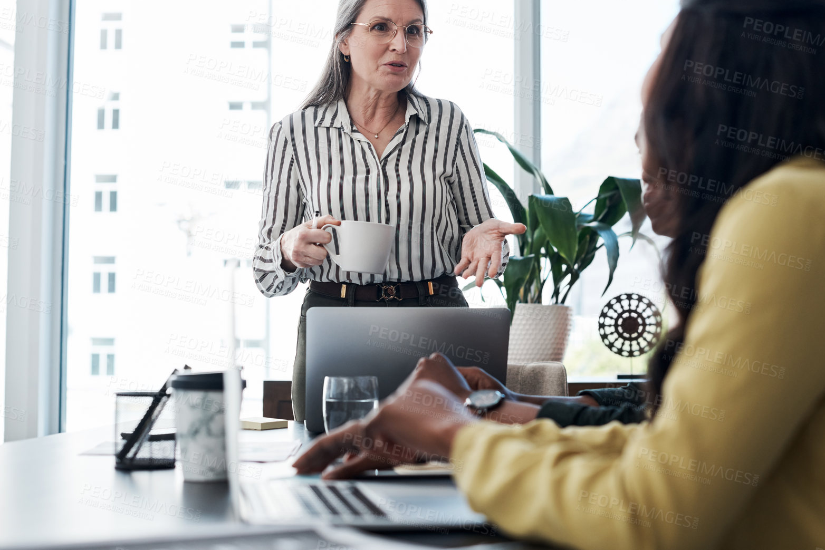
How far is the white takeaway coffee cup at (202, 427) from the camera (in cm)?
89.8
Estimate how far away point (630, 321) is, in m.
2.396
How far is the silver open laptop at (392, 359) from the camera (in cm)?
123.4
